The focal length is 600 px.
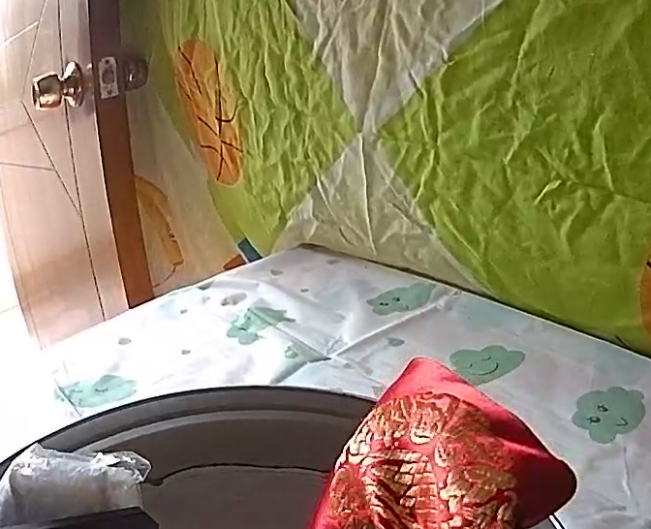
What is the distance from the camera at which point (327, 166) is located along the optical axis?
53.7 centimetres

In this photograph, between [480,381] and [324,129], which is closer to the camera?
[480,381]

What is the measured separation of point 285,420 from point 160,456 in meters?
0.068

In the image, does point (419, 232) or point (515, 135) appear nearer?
point (515, 135)

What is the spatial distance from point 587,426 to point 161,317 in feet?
1.180

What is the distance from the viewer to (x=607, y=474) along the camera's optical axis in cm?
27.8

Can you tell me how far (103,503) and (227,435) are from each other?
4.87 inches

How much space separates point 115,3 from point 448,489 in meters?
0.774

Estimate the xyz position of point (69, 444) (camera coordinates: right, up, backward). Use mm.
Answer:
(-123, -77, -253)

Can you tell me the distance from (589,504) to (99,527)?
0.232 metres

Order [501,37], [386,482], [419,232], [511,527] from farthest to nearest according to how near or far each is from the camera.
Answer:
[419,232] → [501,37] → [386,482] → [511,527]

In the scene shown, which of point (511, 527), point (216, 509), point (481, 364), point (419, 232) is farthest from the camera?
point (419, 232)

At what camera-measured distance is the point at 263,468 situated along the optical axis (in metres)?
0.284

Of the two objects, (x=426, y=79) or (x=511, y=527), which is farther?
(x=426, y=79)

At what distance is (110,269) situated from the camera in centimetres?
83.0

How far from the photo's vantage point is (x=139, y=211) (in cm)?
81.4

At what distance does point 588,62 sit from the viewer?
1.075ft

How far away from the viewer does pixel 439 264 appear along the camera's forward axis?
1.623ft

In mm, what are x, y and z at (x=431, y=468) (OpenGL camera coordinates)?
(20, -38, -107)

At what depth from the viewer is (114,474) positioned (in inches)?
6.52

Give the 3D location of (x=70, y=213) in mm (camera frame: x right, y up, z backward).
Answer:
(-410, 96, -895)

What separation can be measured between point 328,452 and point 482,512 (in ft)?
0.621

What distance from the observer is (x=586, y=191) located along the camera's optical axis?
35.8 centimetres
